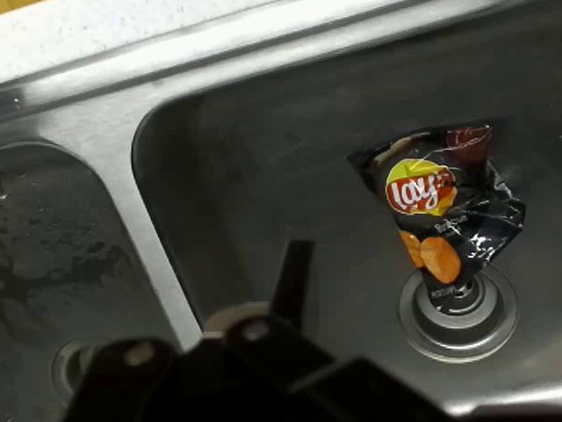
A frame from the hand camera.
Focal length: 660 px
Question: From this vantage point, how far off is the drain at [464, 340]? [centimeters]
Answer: 63.8 centimeters

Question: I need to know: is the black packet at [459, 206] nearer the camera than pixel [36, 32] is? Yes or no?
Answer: no

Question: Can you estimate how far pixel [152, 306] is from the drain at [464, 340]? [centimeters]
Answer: 31.1 centimeters

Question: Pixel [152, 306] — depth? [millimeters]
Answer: 684 millimeters

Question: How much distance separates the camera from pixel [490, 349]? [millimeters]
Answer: 629 millimeters

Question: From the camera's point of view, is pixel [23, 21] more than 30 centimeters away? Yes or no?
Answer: yes

